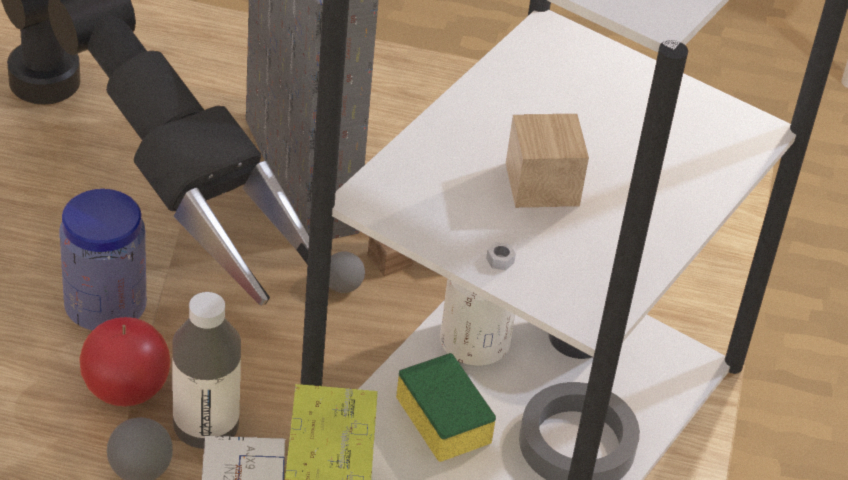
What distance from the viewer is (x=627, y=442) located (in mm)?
1770

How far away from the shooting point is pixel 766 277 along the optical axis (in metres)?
1.793

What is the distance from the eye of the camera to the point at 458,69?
85.46 inches

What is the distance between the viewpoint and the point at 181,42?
2.165 m

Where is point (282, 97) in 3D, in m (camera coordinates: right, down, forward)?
(-0.136, -0.137, 1.923)

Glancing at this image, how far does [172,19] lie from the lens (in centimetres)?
219.1

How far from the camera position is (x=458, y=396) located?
1774 mm

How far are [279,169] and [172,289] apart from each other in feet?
0.575

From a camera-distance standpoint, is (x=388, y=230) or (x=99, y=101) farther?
(x=99, y=101)

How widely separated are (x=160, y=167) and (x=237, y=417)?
232mm

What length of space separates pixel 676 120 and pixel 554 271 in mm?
218

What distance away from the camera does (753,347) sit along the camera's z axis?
2.848 metres

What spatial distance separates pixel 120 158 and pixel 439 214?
1.843ft

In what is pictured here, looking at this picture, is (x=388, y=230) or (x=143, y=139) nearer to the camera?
(x=388, y=230)

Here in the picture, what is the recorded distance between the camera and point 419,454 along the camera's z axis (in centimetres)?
177.1

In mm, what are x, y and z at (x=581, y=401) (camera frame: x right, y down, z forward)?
(143, 147, 1812)

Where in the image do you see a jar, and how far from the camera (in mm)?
(103, 257), 1783 mm

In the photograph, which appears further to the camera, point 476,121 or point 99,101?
point 99,101
